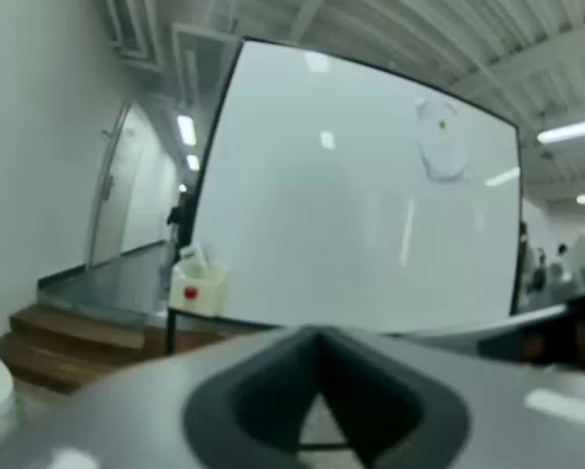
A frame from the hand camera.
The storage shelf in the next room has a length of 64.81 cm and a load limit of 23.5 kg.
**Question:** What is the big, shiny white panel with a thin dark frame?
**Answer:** A whiteboard.

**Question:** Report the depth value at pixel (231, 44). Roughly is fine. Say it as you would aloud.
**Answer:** one hundred seventy-two centimetres

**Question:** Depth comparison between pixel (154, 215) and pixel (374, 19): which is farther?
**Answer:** pixel (154, 215)

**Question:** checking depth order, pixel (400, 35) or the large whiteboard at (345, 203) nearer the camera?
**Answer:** the large whiteboard at (345, 203)

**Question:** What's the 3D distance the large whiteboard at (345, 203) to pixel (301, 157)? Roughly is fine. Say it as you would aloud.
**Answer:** nineteen centimetres

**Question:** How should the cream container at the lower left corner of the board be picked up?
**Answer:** Grip it gently by its sides and keep it upright so nothing inside falls out.

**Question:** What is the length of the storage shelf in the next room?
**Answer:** The storage shelf in the next room is 64.81 cm long.

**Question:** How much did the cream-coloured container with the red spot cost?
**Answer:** Can't tell from the photo.

